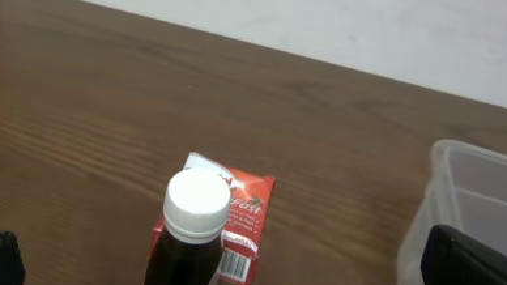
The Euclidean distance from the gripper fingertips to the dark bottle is 4 in.
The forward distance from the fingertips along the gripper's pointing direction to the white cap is 3 in.
